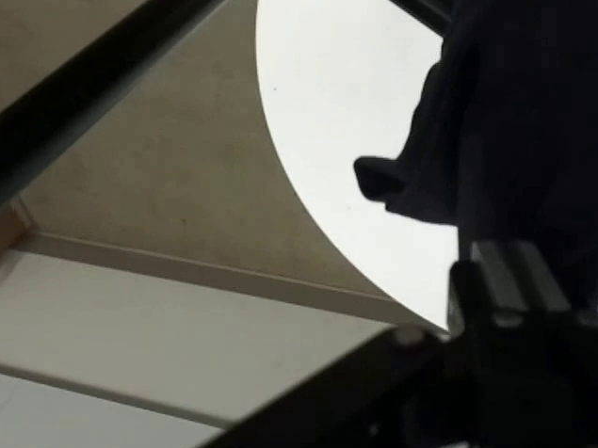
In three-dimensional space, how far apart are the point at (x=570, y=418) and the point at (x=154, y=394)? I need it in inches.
88.7

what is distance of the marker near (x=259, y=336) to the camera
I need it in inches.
Not in this picture.

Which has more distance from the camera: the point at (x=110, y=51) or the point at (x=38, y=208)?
point at (x=38, y=208)

